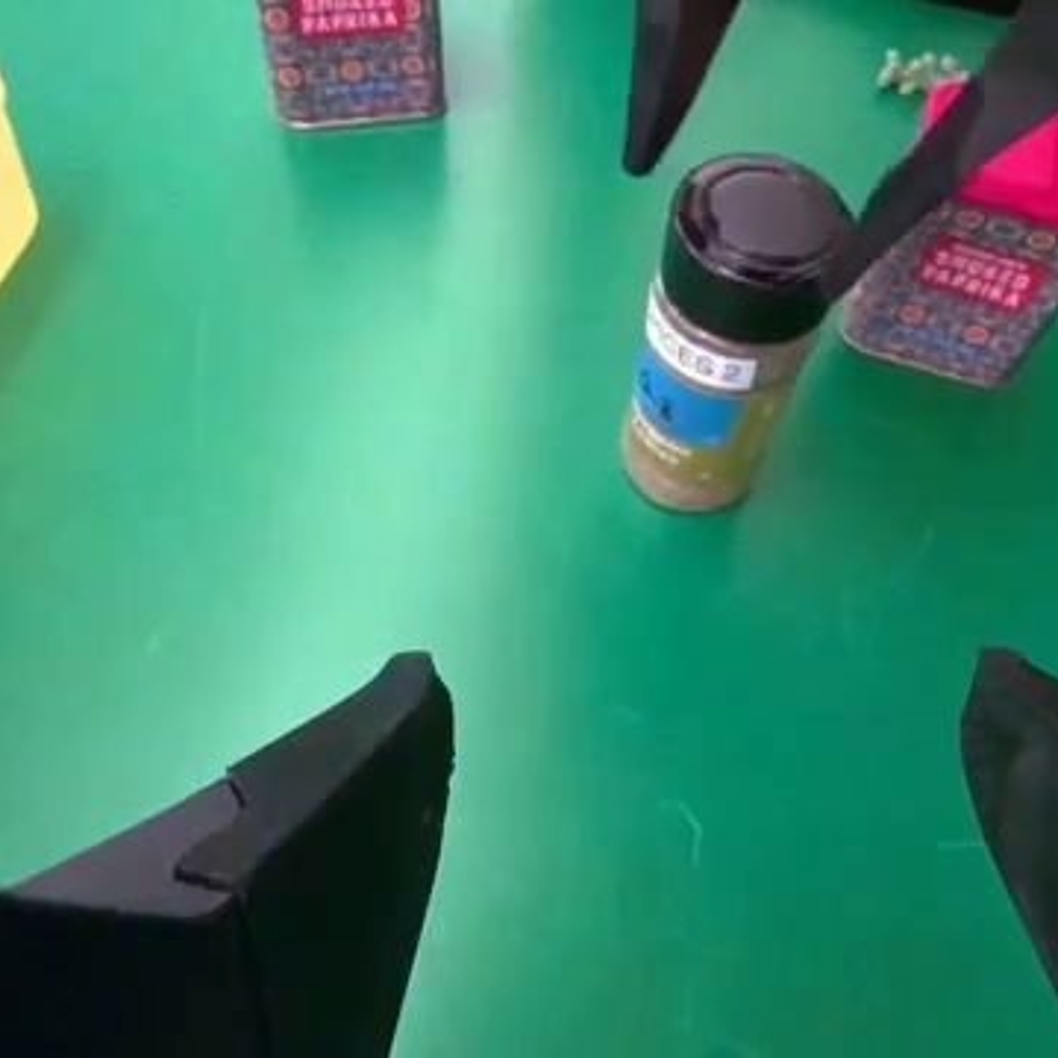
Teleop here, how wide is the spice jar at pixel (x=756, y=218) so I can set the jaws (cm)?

4.1

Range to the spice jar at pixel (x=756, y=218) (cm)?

21.6

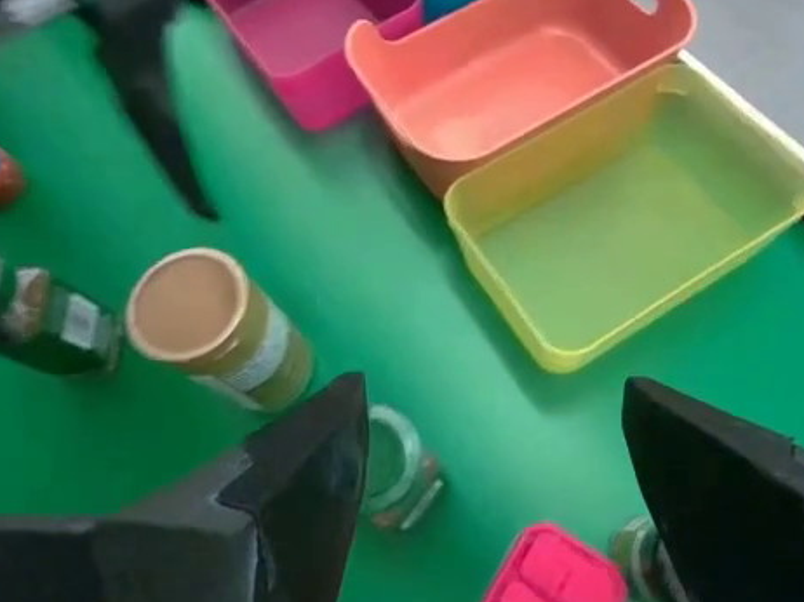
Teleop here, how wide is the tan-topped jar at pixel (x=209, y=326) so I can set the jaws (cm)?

5.4

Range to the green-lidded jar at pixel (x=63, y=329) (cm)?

33.0

